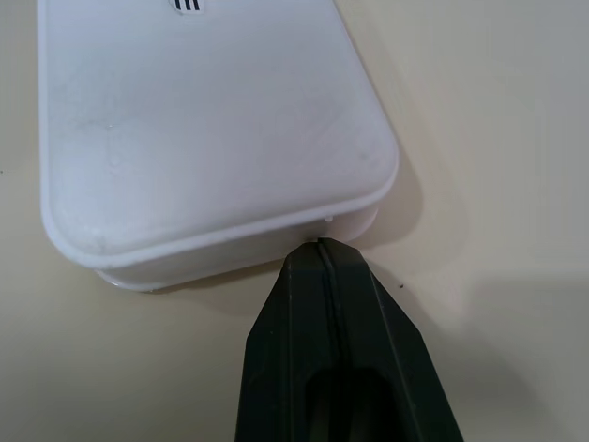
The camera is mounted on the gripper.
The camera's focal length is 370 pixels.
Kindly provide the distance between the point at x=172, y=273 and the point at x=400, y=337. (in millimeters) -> Best guess: 52 mm.
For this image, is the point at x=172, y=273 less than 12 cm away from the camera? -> yes
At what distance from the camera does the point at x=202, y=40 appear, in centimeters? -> I'd say 9.1 cm.
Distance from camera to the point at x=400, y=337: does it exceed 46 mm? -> yes
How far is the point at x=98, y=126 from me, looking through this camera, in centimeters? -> 8.1 cm.
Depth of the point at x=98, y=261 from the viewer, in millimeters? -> Depth: 72 mm.
